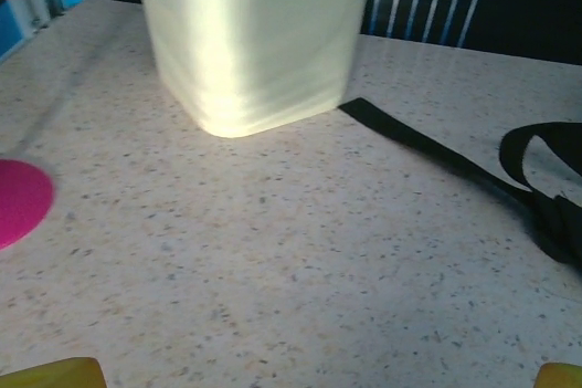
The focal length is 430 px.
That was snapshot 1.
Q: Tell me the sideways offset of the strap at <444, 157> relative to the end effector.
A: 0.085 m to the right
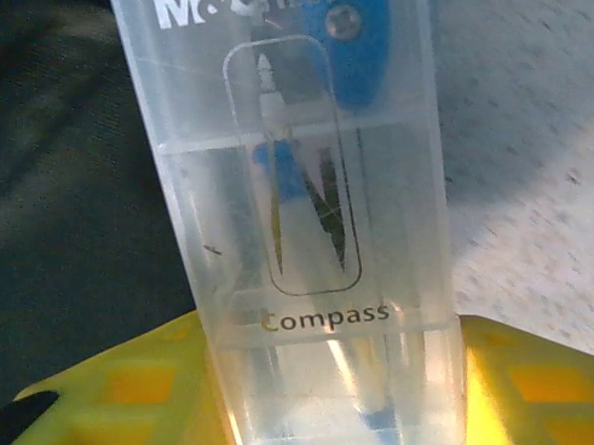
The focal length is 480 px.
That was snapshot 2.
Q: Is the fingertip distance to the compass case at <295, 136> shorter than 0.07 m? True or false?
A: true
